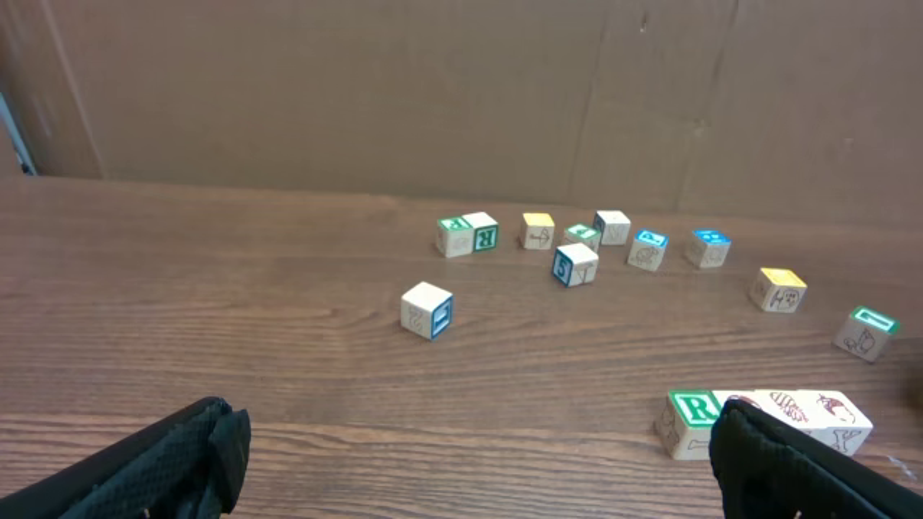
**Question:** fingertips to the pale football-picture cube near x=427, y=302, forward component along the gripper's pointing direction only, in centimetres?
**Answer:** 24.4 cm.

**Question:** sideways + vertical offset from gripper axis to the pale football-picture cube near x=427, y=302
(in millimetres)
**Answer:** 28 mm to the left, 118 mm down.

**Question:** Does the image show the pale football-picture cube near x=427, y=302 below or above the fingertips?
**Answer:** Above.

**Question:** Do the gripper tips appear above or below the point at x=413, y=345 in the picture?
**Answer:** Below.

